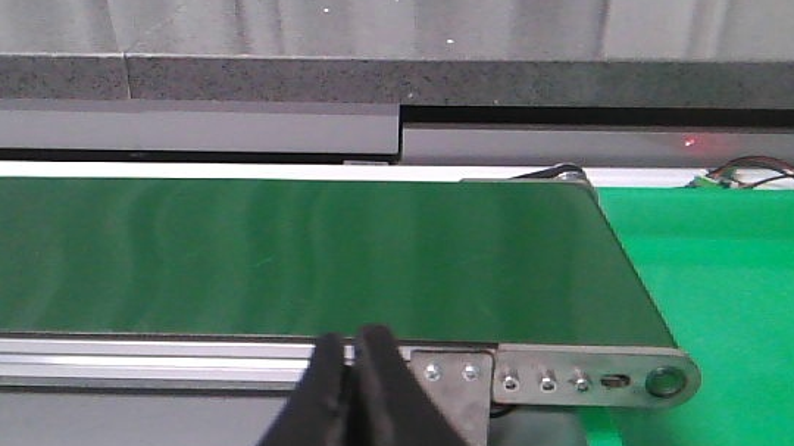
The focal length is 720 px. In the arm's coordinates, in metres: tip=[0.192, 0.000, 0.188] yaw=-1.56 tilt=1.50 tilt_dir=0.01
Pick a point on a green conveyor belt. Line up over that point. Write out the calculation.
Green conveyor belt: at (249, 249)
Spot straight below the gripper: below the picture
Gap right in the picture ≈ -0.054 m
Gap up in the picture ≈ 0.230 m
Picture right, in the arm's axes = (cos(yaw), sin(yaw)) = (cos(-1.56), sin(-1.56)) = (0.011, -1.000)
Picture up, in the arm's axes = (-sin(yaw), cos(yaw)) = (1.000, 0.011)
Move = gap right × picture right + gap up × picture up = -0.054 × (0.011, -1.000) + 0.230 × (1.000, 0.011) = (0.229, 0.057) m
New position = tip + move = (0.192, 0.000) + (0.229, 0.057) = (0.421, 0.057) m
Length of the move = √(0.229² + 0.057²) = 0.236 m
Lined up already (within 0.02 m)? 0.236 ≥ 0.02, so no
